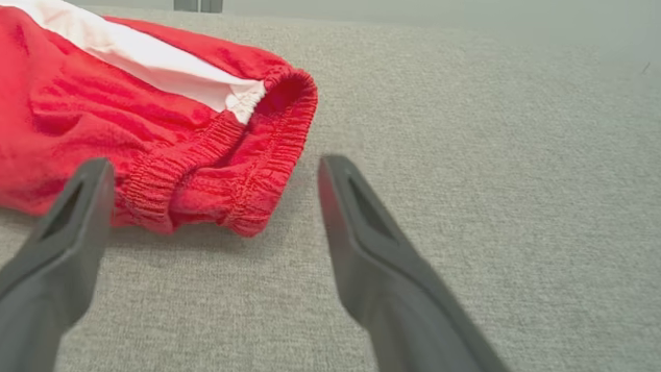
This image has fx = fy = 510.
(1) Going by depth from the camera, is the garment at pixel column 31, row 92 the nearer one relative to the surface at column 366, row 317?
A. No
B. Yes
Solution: A
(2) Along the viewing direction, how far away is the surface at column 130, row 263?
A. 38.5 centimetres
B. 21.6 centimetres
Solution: B
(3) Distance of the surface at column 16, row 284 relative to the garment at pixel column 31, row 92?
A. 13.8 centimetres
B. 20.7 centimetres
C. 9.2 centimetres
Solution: B
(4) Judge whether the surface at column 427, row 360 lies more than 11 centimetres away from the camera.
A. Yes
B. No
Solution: B
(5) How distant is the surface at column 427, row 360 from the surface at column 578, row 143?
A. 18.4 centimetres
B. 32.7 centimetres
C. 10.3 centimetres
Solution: B
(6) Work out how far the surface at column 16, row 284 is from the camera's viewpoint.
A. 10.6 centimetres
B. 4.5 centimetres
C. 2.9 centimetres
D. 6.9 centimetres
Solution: D
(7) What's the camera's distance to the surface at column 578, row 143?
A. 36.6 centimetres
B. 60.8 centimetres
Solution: A
